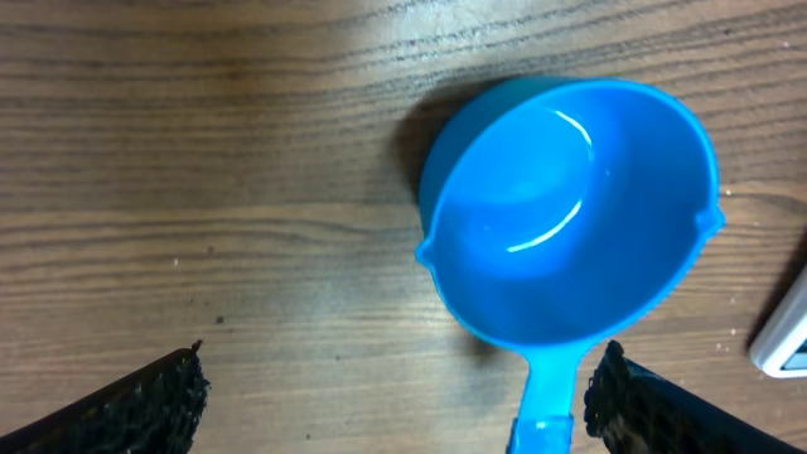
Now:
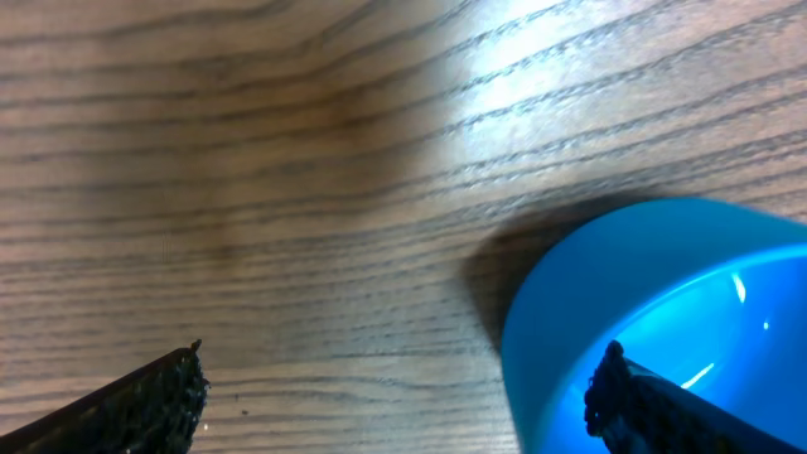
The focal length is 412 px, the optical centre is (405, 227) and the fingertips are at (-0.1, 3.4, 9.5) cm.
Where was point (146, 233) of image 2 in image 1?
[128, 80]
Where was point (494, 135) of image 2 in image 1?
[423, 18]
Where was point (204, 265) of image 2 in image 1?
[181, 113]
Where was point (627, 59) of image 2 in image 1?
out of view
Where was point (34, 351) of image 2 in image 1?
[16, 184]
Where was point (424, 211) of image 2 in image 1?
[365, 78]
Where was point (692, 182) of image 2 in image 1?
[567, 71]
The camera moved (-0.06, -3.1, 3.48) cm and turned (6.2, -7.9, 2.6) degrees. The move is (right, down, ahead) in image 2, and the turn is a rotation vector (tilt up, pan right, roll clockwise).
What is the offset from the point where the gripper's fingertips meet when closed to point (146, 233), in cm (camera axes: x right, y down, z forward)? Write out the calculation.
Same point in image 1: (128, 80)
Lens distortion: small
Corrected for the turn = (128, 80) rotated by (-6.2, 7.9, -2.6) degrees = (206, 148)
Parallax in y = 148 - 233 = -85 px
Pixels from centre = 148 - 227 = -79 px
Depth = (focal length * move down - pixels from centre * move ahead) / parallax = (412 * (-3.1) - (-79) * 3.48) / (-85) = (-1277.2 - (-274.92)) / (-85) = -1002.28 / (-85) = 11.8 cm
Right of the camera = (x - centre x) * depth / focal length = (146 - 405) * 11.8 / 412 = -7.4 cm
Down from the camera = (y - centre y) * depth / focal length = (233 - 227) * 11.8 / 412 = 0.2 cm
Offset = (right, down, depth) - fingertips = (-7.4, 0.2, 11.8) - (-0.1, 3.4, 9.5) = (-7.3, -3.2, 2.3) cm
If I closed now, would that point be between the fingertips? no
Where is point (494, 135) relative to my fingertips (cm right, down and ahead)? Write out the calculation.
Same point in image 1: (423, 18)
Lens distortion: small
Corrected for the turn = (423, 18) rotated by (-6.2, 7.9, -2.6) degrees = (470, 67)
Parallax in y = 67 - 135 = -68 px
Pixels from centre = 67 - 227 = -160 px
Depth = (focal length * move down - pixels from centre * move ahead) / parallax = (412 * (-3.1) - (-160) * 3.48) / (-68) = (-1277.2 - (-556.8)) / (-68) = -720.4 / (-68) = 10.6 cm
Right of the camera = (x - centre x) * depth / focal length = (494 - 405) * 10.6 / 412 = 2.3 cm
Down from the camera = (y - centre y) * depth / focal length = (135 - 227) * 10.6 / 412 = -2.4 cm
Offset = (right, down, depth) - fingertips = (2.3, -2.4, 10.6) - (-0.1, 3.4, 9.5) = (2.4, -5.8, 1.1) cm
If I closed now, would that point be between the fingertips? no
